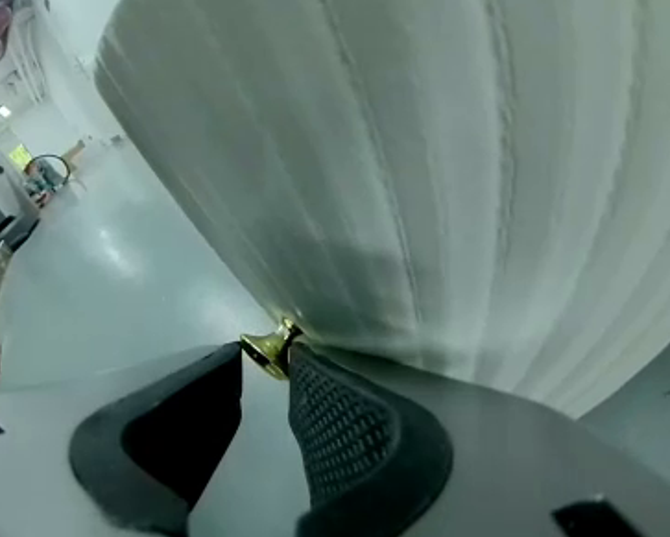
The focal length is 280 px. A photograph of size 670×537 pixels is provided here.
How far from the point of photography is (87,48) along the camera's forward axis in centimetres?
124.4

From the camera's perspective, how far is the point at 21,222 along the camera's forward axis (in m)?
1.00

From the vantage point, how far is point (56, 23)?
3.632 feet

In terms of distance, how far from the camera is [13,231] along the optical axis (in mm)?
942

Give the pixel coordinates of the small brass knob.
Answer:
(274, 346)
